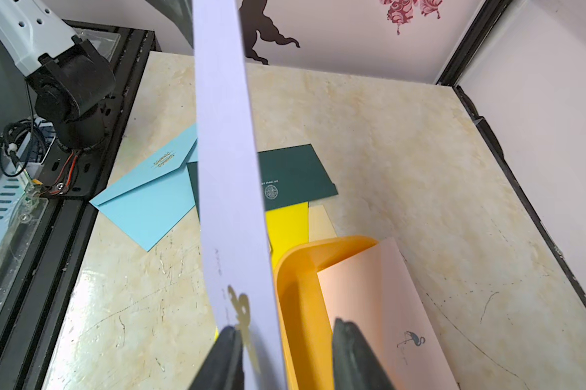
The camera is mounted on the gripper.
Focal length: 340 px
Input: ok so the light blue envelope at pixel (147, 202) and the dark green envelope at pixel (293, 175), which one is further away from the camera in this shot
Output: The dark green envelope.
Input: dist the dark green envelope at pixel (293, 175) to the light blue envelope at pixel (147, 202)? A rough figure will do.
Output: Approx. 9 in.
